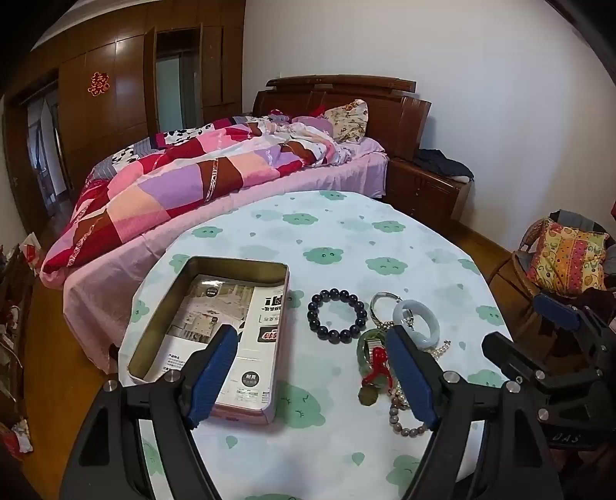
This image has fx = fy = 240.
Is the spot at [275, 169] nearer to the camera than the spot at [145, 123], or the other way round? The spot at [275, 169]
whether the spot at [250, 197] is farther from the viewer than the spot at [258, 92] No
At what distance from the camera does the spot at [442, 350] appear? 0.251 metres
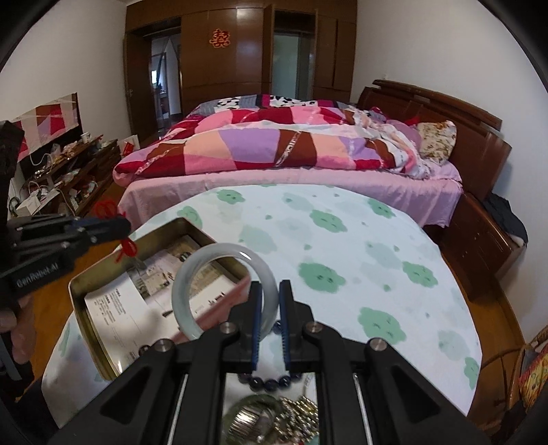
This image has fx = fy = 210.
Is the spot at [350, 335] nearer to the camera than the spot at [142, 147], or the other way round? The spot at [350, 335]
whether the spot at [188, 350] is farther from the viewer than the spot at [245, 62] No
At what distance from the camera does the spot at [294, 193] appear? 0.411 metres
